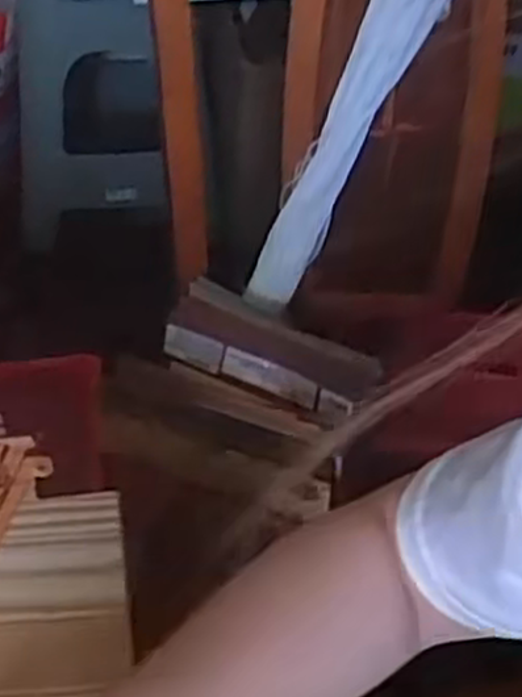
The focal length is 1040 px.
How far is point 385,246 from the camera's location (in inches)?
43.14

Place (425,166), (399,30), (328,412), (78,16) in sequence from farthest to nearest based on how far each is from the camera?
(78,16)
(425,166)
(399,30)
(328,412)

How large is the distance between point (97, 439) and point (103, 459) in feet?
0.06

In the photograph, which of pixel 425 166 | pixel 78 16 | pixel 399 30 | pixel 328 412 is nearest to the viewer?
pixel 328 412

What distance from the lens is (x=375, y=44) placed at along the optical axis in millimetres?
976

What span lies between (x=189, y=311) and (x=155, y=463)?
165 millimetres

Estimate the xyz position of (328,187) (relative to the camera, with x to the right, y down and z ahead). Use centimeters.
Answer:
(6.5, -15.7, 102.6)

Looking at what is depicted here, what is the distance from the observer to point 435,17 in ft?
3.17

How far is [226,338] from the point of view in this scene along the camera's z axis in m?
0.94

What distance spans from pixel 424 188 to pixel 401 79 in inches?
5.41

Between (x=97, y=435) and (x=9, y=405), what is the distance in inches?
7.31

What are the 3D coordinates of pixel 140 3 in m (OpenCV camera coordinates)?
(-0.230, -0.657, 1.967)

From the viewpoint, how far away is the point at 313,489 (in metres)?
0.82

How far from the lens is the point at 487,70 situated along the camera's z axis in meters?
1.04

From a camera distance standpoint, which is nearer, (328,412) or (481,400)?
(328,412)

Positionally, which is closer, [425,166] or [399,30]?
[399,30]

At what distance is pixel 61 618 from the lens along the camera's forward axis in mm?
486

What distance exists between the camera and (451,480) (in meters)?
0.43

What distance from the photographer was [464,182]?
1.11 meters

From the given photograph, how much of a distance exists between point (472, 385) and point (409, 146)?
0.27 metres

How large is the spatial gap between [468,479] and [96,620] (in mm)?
187

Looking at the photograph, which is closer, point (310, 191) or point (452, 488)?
point (452, 488)

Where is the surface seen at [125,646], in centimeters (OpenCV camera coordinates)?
(-6.2, 13.7, 47.7)
